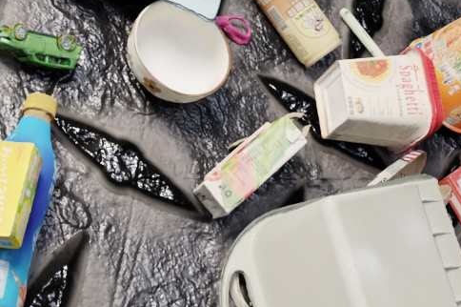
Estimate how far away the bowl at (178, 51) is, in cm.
94.0
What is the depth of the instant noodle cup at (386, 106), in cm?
106.0
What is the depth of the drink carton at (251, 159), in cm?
93.2
